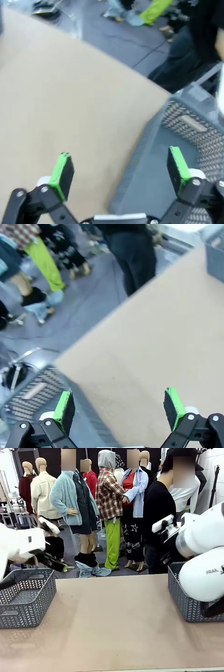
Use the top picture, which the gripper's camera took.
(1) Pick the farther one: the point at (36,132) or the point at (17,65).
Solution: The point at (17,65).
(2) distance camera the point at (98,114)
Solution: 0.441 m.
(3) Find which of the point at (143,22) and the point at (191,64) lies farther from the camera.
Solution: The point at (143,22).
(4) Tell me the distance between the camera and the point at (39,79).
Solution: 0.438 m.
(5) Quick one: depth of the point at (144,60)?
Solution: 1.797 m.
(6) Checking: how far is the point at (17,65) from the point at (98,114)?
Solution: 0.285 m.
